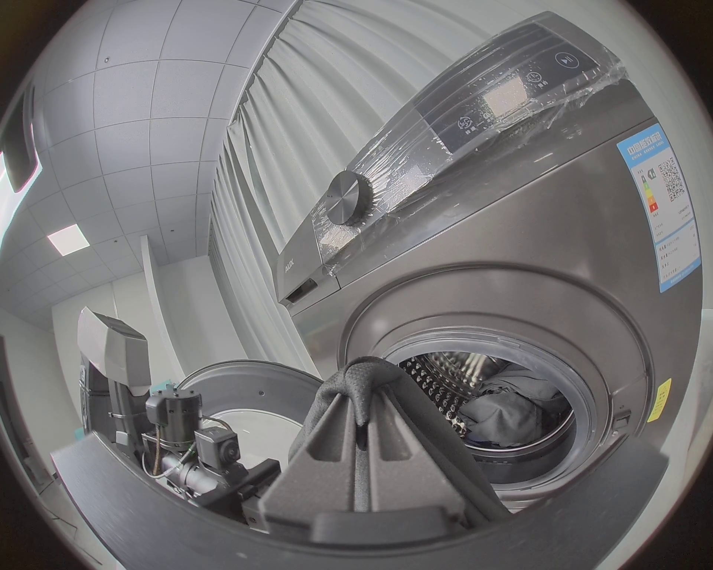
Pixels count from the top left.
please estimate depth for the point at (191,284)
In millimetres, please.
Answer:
Roughly 3178mm
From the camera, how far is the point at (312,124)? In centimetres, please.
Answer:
Roughly 84.3cm
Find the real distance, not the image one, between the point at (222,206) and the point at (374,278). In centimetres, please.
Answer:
Roughly 257.3cm
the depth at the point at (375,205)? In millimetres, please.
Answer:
Roughly 178mm
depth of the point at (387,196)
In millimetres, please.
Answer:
Roughly 166mm
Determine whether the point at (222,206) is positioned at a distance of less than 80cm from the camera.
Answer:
No
